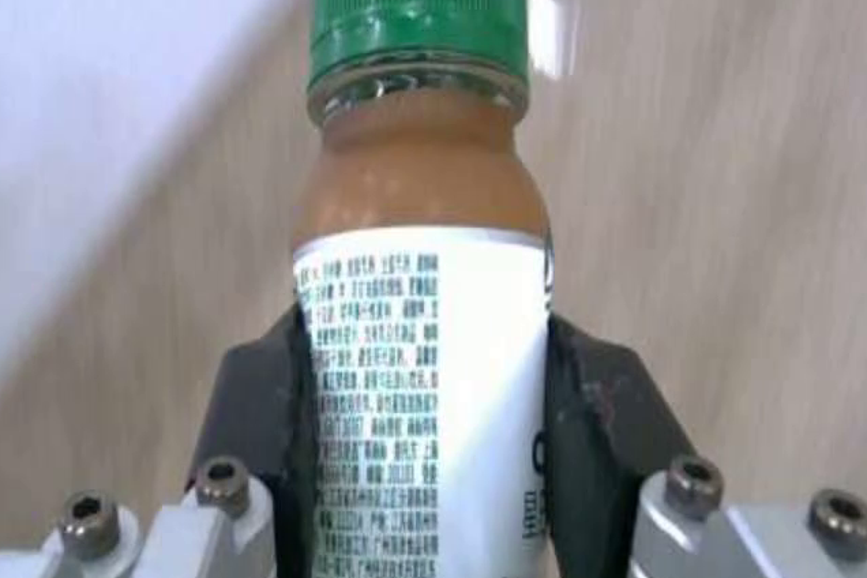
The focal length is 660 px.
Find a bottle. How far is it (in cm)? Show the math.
Pixel: (424, 226)
Edge pixels: (309, 336), (546, 334)
Size in pixels = sqrt((546 - 309)^2 + (336 - 334)^2) = 237 px
Real size ≈ 4.2 cm
Depth = focal length * real size / size in pixels = 660 * 4.2 / 237 = 11.7 cm
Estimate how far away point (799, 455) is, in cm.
29.5
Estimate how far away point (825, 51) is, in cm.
38.1
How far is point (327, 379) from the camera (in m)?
0.116
